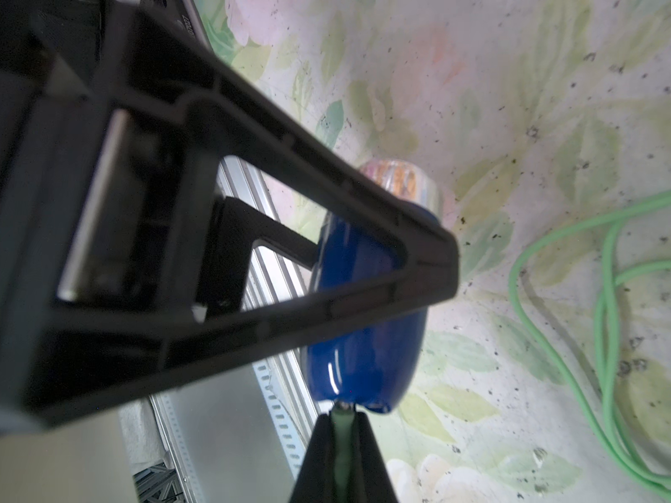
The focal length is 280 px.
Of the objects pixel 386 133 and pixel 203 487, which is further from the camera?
pixel 203 487

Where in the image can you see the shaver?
[365,348]

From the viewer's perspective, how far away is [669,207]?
0.115 m

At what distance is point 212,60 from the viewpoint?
59 millimetres

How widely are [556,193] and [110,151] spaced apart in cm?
17.1

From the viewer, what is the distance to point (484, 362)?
0.168 metres

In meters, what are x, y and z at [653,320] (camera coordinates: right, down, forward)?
(0.142, 0.029, 0.121)

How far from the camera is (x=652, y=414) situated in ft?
0.408

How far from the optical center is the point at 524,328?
0.501 feet

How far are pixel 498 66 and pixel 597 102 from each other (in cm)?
4.7

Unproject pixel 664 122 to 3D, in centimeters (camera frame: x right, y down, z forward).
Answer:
(13.3, -4.9, 11.2)

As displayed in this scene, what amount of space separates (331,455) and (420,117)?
16.9 centimetres

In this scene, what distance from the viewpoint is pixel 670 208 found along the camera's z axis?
114 millimetres

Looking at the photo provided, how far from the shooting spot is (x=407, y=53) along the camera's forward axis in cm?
17.2

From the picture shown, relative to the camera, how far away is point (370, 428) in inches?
3.14

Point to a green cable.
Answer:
(601, 327)

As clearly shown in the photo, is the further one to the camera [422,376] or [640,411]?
[422,376]

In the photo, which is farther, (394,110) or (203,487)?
(203,487)
